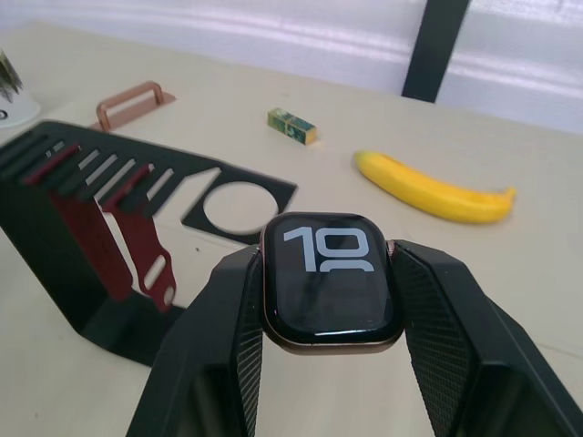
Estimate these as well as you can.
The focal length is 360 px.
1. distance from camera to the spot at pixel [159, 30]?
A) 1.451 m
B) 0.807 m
B
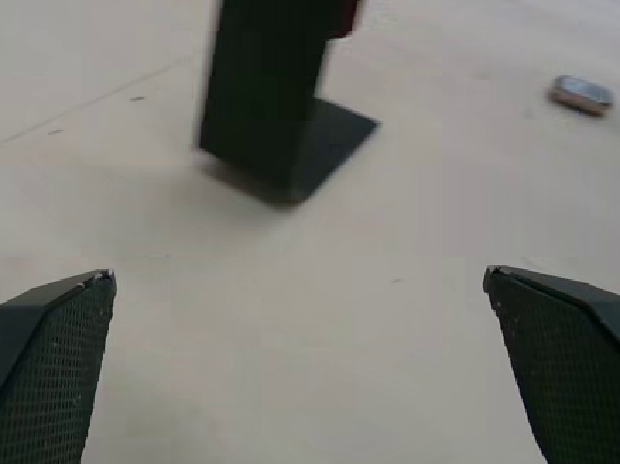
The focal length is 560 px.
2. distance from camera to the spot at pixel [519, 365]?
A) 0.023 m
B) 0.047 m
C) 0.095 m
C
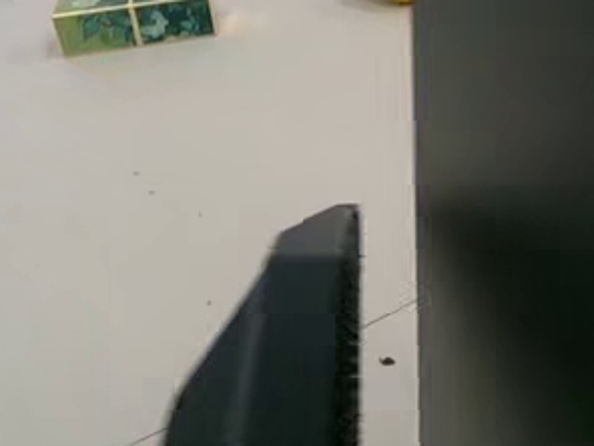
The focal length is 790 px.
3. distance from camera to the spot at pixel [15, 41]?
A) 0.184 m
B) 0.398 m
B
